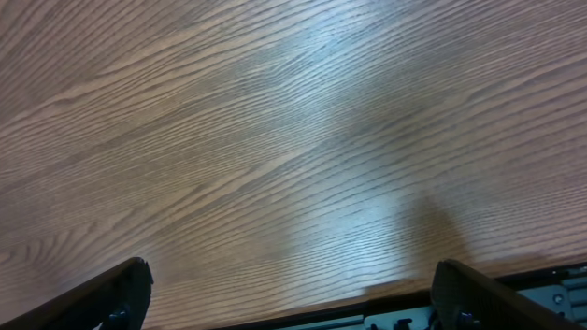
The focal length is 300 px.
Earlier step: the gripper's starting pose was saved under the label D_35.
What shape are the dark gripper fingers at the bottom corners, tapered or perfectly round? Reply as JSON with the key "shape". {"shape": "tapered"}
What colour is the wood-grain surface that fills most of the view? Brown
Depth of the point at (357,273) from the viewer? Answer in a sentence. I'd estimate 36.2 cm.
Who is nearer to the camera, the point at (121,193) or the point at (566,78)? Tell me briefly. the point at (566,78)
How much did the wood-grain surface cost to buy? Can't tell from the photo
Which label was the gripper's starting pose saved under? The starting pose was saved under the label D_35.
How much further from the lens than the table @ (275,136) is the point at (150,245)? Tell me briefly. 8.1 cm, approximately.
